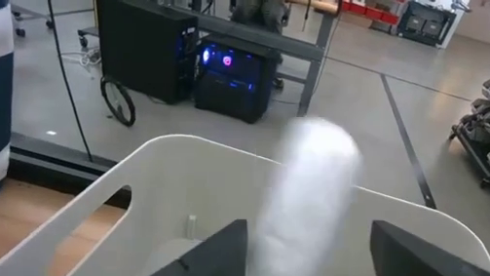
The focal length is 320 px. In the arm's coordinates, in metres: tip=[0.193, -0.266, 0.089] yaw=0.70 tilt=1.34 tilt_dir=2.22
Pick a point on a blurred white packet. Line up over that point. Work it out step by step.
Blurred white packet: pixel (302, 224)
Where the gripper would land: (315, 230)
Offset right in the image ≈ -0.005 m
Offset up in the image ≈ 0.000 m
Image right, in the arm's axes = (cos(yaw), sin(yaw)) = (cos(0.70), sin(0.70)) = (0.765, 0.644)
Image up, in the arm's axes = (-sin(yaw), cos(yaw)) = (-0.644, 0.765)
Move = offset right * image right + offset up * image up = -0.005 * (0.765, 0.644) + 0.000 * (-0.644, 0.765) = (-0.004, -0.003) m
Goal = tip + move = (0.193, -0.266) + (-0.004, -0.003) = (0.189, -0.269) m
Length of the move = sqrt((-0.004)^2 + (-0.003)^2) = 0.005 m
Lined up already (within 0.02 m)? 0.005 < 0.02, so yes
